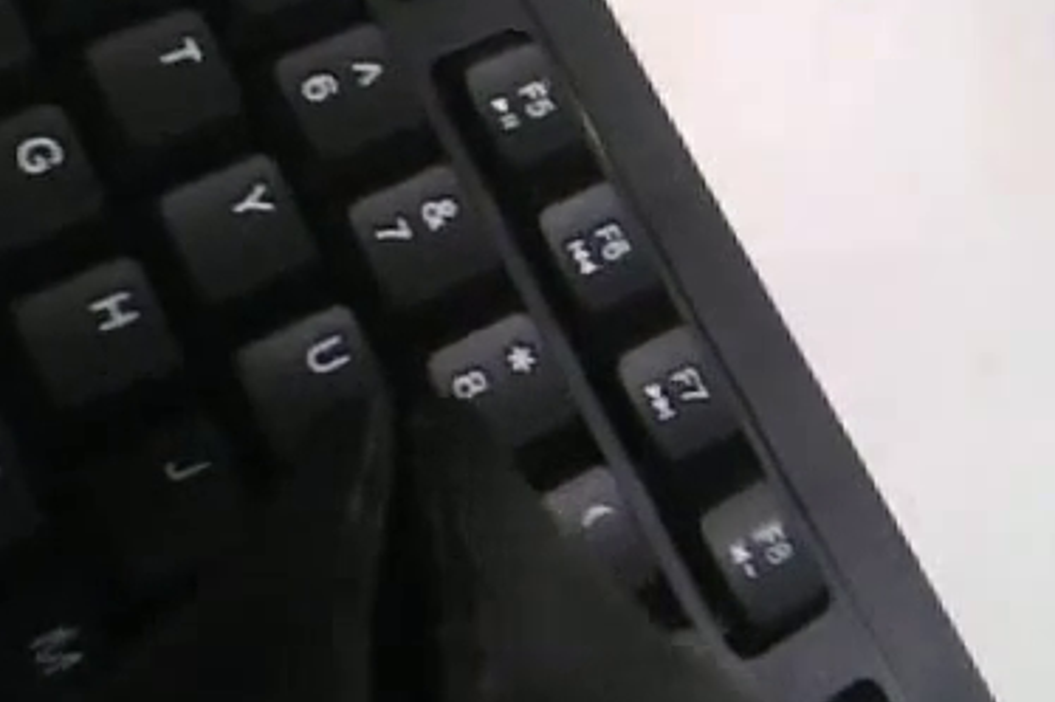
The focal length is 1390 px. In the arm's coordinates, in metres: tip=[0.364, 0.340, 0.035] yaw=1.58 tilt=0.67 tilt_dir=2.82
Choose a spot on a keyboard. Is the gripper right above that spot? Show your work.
Keyboard: pixel (136, 85)
Spot straight below the gripper: (316, 568)
Offset right in the image ≈ -0.022 m
Offset up in the image ≈ 0.052 m
Image right, in the arm's axes = (cos(yaw), sin(yaw)) = (cos(1.58), sin(1.58)) = (-0.009, 1.000)
Image up, in the arm's axes = (-sin(yaw), cos(yaw)) = (-1.000, -0.009)
Move = offset right × image right + offset up × image up = -0.022 × (-0.009, 1.000) + 0.052 × (-1.000, -0.009) = (-0.052, -0.022) m
New position = tip + move = (0.364, 0.340) + (-0.052, -0.022) = (0.312, 0.318) m
Length of the move = √((-0.052)² + (-0.022)²) = 0.056 m
Lined up (within 0.02 m)? 0.056 ≥ 0.02, so no
